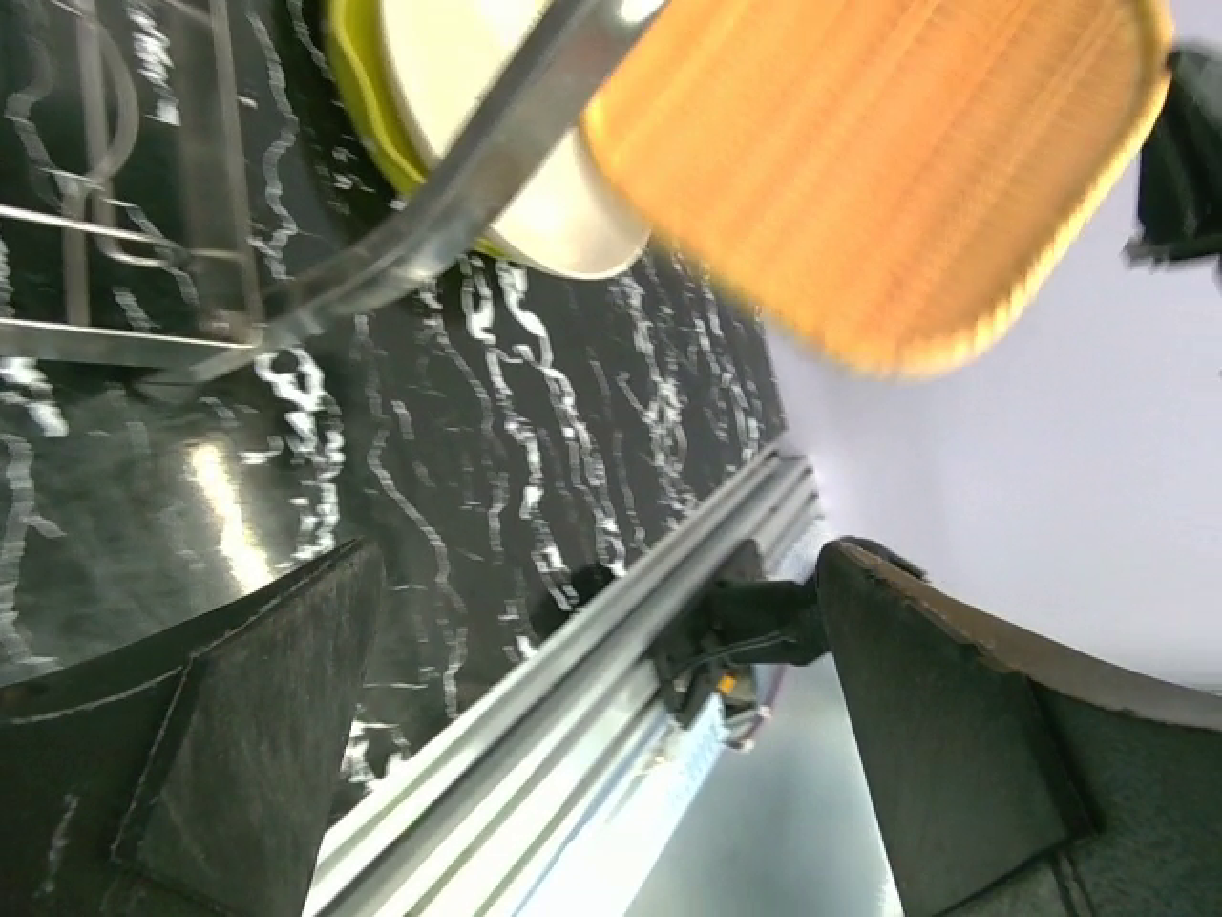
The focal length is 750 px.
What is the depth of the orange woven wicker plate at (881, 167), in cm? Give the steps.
True size: about 16.6 cm
Edge pixels: (617, 187), (1108, 187)
Size in the image = 1108 - 617 = 491 px
Depth = focal length * true size / size in the image = 750 * 16.6 / 491 = 25.4 cm
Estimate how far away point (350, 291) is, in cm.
19.5
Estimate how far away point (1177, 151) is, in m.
0.307
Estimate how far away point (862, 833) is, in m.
0.833
